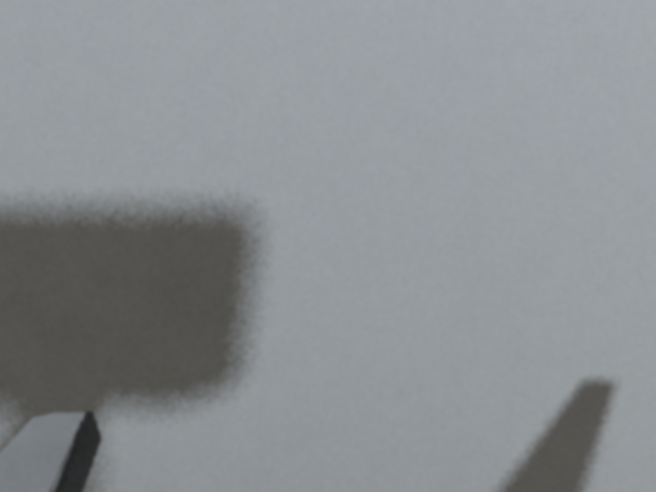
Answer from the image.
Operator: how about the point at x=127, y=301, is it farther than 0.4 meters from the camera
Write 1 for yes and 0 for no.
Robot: 0
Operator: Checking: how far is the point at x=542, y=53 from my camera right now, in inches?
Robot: 4.5
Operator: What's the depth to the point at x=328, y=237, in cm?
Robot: 14.2
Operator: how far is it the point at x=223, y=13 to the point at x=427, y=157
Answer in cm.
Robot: 3.9
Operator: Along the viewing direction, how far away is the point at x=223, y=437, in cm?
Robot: 18.2
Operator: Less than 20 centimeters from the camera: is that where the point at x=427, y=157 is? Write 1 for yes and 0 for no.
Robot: 1
